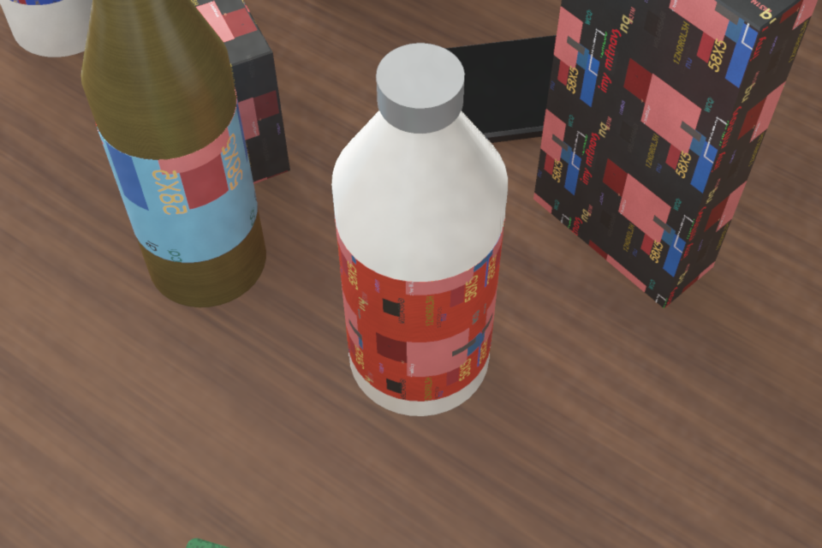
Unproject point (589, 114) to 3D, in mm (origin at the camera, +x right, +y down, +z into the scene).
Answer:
(81, -72, 514)

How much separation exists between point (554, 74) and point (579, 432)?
0.16 meters

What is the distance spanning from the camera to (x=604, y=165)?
0.53m

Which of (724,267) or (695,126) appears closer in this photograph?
(695,126)

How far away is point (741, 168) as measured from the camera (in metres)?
0.50

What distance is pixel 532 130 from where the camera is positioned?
24.22 inches

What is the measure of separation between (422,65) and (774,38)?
0.439 feet

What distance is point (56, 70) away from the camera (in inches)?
25.61

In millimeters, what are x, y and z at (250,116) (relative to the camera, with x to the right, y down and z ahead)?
(-79, -78, 562)

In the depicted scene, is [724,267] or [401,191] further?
[724,267]

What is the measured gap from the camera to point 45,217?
0.59 metres

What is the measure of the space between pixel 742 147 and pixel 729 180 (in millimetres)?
21

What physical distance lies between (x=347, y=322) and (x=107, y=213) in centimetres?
16.8

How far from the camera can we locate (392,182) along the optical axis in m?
0.41

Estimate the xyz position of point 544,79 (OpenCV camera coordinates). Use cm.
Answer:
(7.4, -10.9, 63.4)

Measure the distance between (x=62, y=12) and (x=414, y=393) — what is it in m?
0.30

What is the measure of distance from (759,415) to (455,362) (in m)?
0.15

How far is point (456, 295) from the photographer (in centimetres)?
44.8

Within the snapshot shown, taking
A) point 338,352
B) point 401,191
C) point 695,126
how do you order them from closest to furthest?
point 401,191, point 695,126, point 338,352

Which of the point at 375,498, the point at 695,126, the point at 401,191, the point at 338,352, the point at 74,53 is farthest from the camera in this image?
the point at 74,53

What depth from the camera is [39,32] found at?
0.64 m

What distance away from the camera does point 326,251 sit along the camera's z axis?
58.1 cm

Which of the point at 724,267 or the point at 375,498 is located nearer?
the point at 375,498
